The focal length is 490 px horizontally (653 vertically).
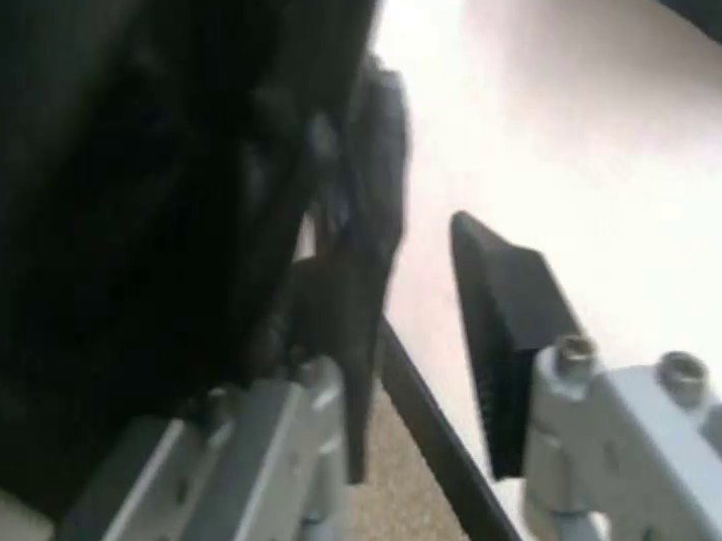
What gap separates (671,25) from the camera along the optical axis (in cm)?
32.8

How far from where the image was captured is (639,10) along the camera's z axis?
344 millimetres

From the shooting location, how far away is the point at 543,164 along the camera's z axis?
422 millimetres

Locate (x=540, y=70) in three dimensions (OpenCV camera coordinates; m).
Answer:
(0.154, -0.129, 0.414)

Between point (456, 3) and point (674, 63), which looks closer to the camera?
point (674, 63)

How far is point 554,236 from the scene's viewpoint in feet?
1.374

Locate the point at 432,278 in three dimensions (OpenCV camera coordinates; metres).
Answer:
(0.080, 0.006, 0.549)

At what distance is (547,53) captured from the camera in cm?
40.7

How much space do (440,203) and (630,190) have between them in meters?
0.202

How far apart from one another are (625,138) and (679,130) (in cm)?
3.8

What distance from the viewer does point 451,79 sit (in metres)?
0.499

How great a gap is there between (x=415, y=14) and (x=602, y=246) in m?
0.277

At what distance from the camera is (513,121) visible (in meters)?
0.442

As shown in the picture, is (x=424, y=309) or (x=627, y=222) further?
(x=424, y=309)

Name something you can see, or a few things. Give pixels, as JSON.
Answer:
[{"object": "bag", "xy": [103, 182]}]

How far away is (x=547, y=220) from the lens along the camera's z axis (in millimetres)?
424

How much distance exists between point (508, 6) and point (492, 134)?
8.7 cm

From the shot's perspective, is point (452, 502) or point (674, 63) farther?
point (452, 502)
